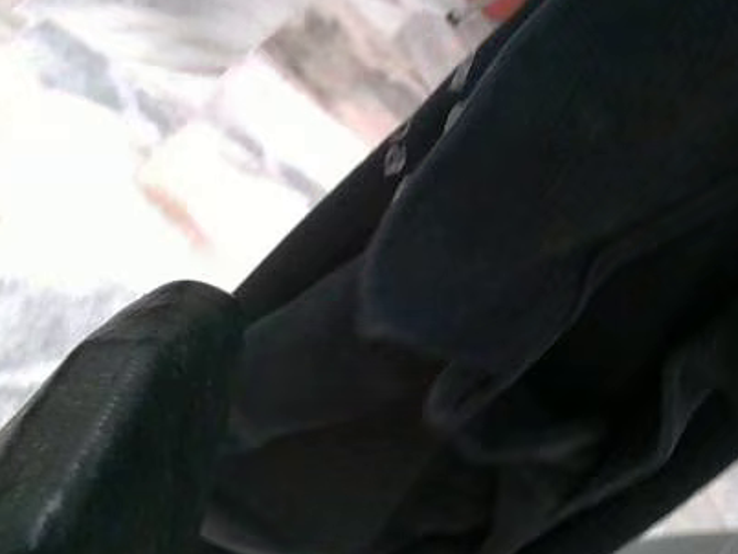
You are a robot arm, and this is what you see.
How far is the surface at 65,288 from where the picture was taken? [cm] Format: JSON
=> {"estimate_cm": 87}
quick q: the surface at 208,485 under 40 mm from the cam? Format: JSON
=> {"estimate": false}
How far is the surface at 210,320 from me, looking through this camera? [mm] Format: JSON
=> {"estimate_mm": 89}
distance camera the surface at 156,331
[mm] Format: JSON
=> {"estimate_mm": 79}
